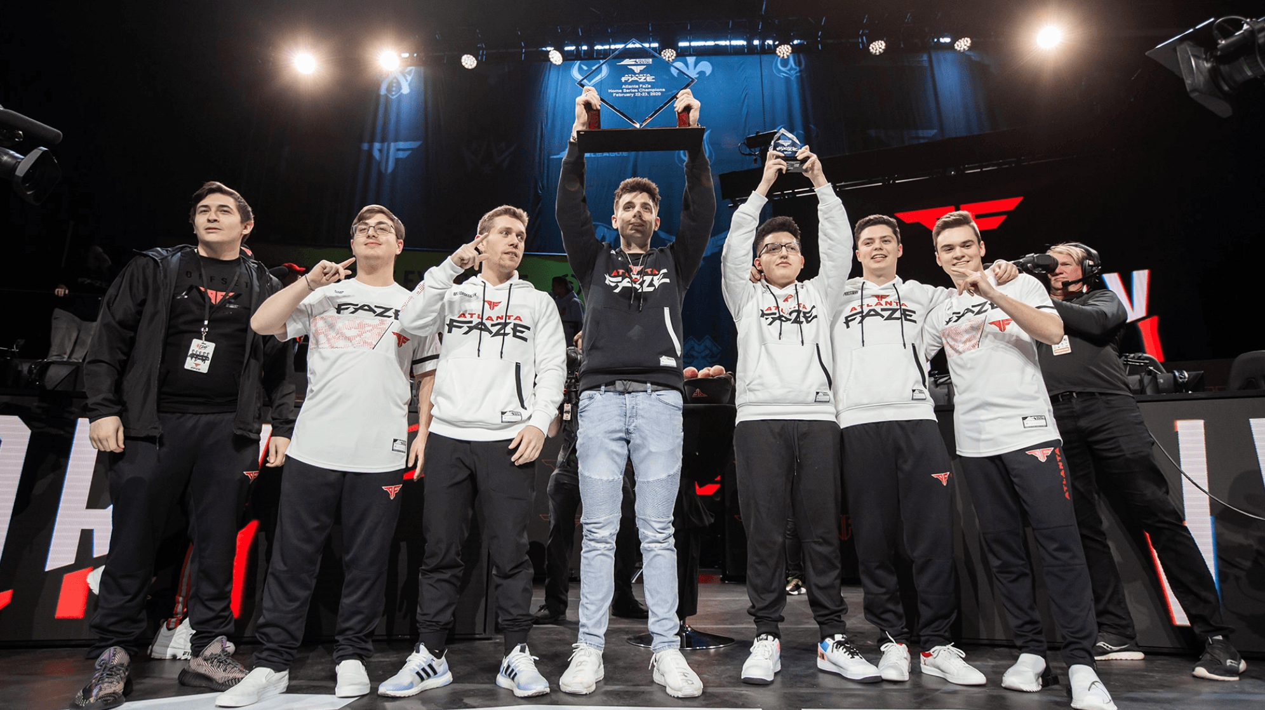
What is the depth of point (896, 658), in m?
2.350
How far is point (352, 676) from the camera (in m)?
2.152
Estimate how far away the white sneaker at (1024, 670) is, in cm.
227.9
